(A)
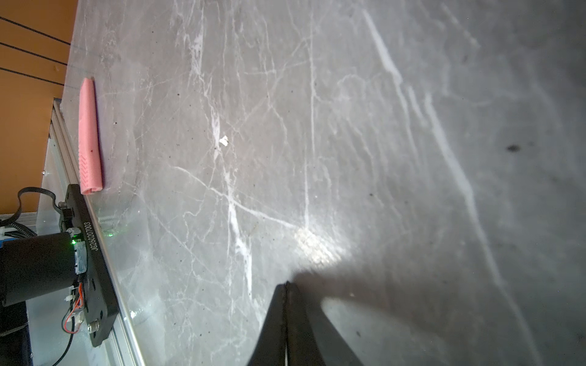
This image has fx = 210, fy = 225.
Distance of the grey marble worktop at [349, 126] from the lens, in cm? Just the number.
8.4
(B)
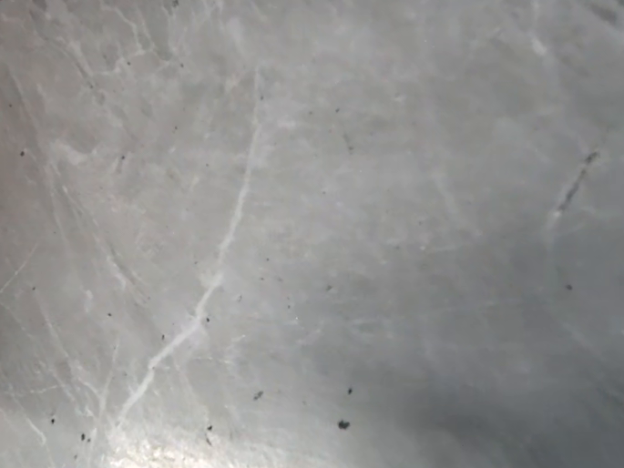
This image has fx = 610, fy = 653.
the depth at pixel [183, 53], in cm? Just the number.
15.9
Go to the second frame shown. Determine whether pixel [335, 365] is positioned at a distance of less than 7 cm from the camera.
No
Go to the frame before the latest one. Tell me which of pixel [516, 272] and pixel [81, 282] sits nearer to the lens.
pixel [516, 272]
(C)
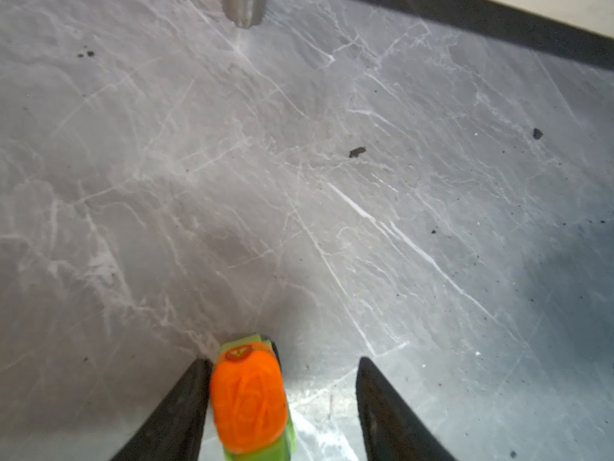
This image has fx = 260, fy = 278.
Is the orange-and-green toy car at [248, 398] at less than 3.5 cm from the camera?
No
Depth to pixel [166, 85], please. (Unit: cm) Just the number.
11.7
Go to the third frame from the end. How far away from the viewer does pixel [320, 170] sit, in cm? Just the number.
9.1
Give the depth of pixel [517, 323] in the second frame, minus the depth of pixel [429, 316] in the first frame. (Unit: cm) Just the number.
6.6
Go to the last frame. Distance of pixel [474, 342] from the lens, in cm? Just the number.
16.0
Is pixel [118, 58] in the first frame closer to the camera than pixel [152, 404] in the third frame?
No
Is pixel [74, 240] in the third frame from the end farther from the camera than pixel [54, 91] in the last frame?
Yes
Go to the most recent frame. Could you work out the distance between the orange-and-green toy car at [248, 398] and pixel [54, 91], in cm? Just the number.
14.4
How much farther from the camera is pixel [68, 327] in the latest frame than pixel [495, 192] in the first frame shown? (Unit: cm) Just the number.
3.9
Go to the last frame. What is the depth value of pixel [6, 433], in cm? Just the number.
9.1
